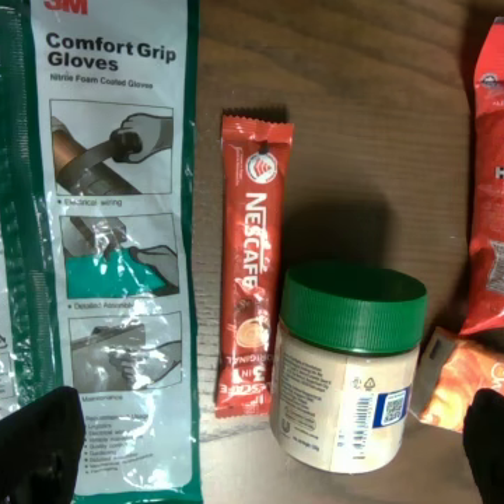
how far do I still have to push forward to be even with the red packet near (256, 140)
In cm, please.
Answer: Roughly 14.0 cm
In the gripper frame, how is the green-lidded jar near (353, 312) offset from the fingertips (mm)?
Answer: Right by 34 mm, down by 30 mm, forward by 83 mm
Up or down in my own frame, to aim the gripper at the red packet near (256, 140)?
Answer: Up
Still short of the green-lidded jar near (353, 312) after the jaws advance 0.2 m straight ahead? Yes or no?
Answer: No
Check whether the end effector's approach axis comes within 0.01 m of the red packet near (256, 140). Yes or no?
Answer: No
